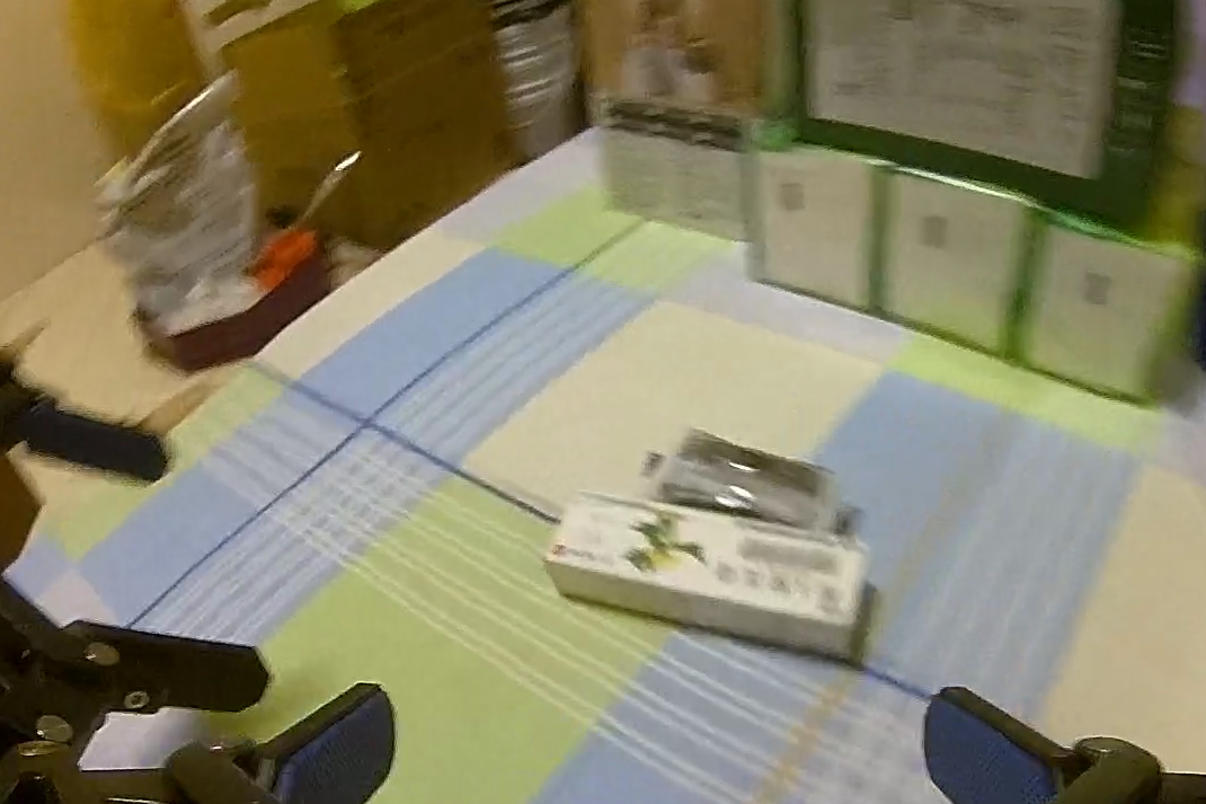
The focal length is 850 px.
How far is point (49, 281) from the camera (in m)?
1.32
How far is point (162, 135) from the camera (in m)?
0.94
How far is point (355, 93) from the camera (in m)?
1.05
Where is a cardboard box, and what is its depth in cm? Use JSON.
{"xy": [995, 44], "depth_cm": 33.5}
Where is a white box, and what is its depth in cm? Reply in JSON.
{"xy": [701, 568], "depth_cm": 32.7}
